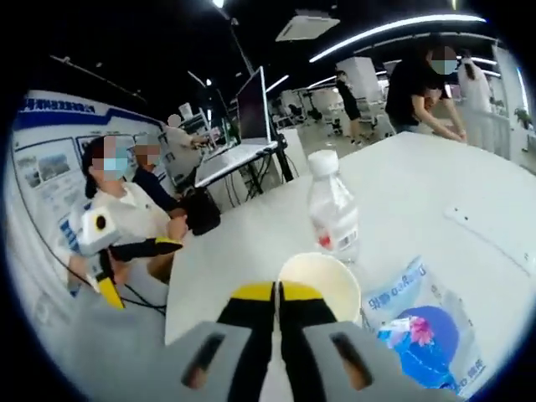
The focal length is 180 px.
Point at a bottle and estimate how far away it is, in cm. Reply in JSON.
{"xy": [332, 211], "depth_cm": 18.3}
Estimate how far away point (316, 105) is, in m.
4.822
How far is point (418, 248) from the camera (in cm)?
21.0
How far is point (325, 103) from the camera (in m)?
4.681
